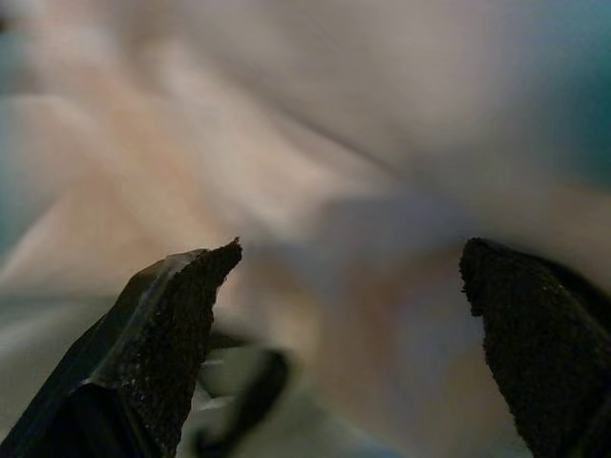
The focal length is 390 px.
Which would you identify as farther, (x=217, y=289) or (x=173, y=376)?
(x=217, y=289)

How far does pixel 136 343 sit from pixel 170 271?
0.017 meters

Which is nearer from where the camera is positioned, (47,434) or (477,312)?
(47,434)

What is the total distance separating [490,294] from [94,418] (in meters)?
0.084

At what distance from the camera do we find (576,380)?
65 mm

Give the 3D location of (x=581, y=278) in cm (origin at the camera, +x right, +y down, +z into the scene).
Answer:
(6.7, 1.3, 9.3)

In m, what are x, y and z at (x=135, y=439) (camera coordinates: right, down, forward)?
(-0.028, 0.036, 0.064)

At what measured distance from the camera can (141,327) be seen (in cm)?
7.1

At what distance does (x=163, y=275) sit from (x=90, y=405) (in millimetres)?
27

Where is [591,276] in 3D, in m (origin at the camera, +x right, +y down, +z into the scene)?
(0.068, 0.012, 0.092)

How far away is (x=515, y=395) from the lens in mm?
82

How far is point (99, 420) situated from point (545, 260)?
9.7cm

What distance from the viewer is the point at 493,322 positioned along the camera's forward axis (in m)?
0.090

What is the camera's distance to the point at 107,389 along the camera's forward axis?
6.3 cm

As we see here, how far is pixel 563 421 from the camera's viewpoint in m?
0.067

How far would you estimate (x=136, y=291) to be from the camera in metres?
0.075

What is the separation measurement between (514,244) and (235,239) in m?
0.077

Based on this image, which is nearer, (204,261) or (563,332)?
(563,332)

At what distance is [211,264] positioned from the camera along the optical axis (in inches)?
3.75

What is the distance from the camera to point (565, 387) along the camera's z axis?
0.221 ft

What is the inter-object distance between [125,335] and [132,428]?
1.5 cm
